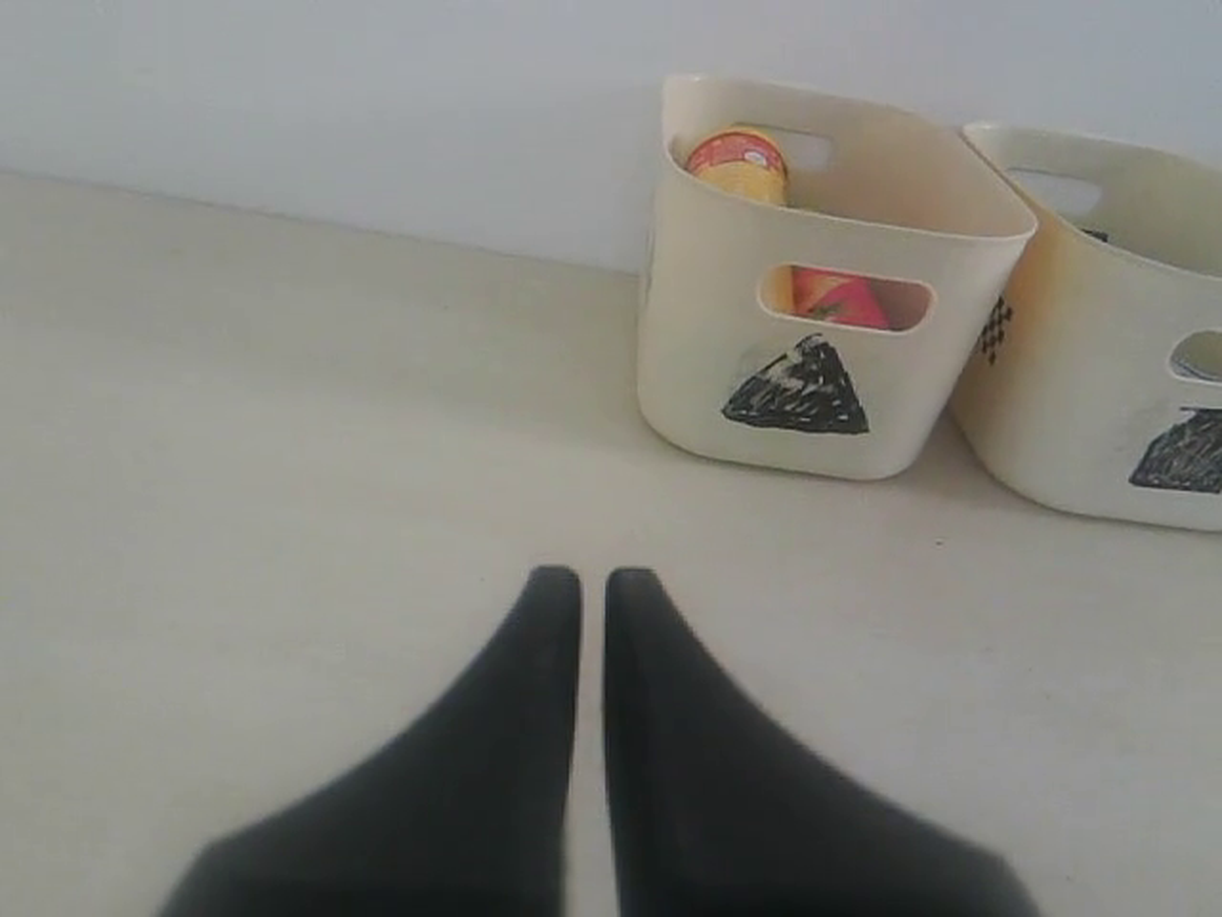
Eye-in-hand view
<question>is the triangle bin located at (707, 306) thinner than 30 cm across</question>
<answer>yep</answer>
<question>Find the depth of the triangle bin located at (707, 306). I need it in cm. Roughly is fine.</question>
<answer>Somewhere near 44 cm.</answer>
